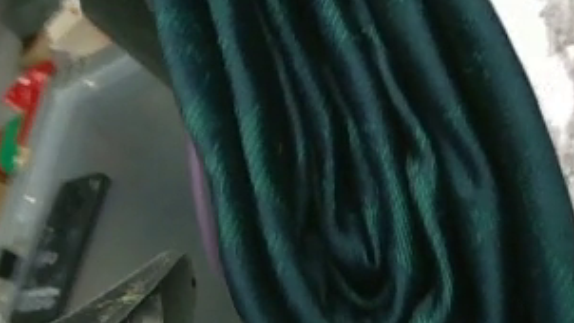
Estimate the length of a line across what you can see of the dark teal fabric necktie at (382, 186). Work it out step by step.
Actual size ~ 4.2 cm
Endpoints: (218, 233), (549, 140)
Size in pixels = sqrt((549 - 218)**2 + (233 - 140)**2) = 344 px
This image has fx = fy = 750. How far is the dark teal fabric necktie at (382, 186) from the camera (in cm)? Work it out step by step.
Distance = focal length * actual size / size in pixels = 750 * 4.2 / 344 = 9.2 cm
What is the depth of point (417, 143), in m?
0.095
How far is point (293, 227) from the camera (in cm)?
9.4
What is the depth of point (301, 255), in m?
0.093
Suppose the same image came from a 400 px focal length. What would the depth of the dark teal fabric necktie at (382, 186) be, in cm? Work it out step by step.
Distance = focal length * actual size / size in pixels = 400 * 4.2 / 344 = 4.9 cm
